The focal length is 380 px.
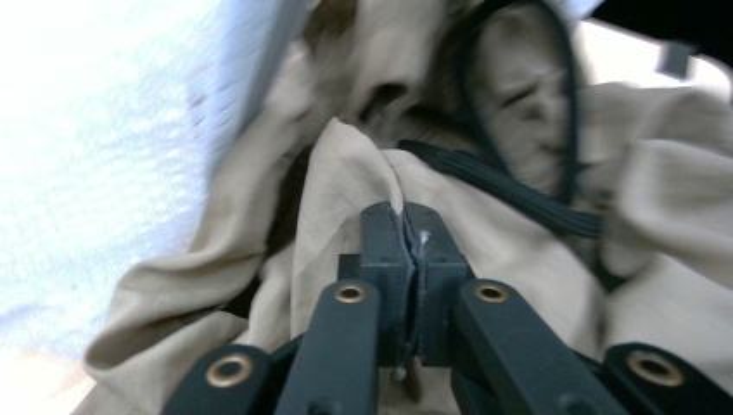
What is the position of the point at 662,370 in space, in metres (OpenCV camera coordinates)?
(0.042, 0.023, 0.053)

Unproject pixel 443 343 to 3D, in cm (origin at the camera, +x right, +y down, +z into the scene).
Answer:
(1.5, 2.7, 7.4)

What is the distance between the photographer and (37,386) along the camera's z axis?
154 millimetres

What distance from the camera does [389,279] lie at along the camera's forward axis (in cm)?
7.3

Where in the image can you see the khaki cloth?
(346, 173)

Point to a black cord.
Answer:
(509,184)

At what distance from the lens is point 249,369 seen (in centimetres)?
5.4

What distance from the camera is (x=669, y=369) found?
0.053 m

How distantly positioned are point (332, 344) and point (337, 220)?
4.7cm

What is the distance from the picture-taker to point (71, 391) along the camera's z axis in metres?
0.153

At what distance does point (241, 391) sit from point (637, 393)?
0.173ft

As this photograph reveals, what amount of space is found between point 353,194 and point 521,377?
0.207 ft

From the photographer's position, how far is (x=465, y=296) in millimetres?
66

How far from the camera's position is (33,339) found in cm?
16.3

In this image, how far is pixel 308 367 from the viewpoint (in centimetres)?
5.2

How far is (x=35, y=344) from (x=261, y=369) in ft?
0.562
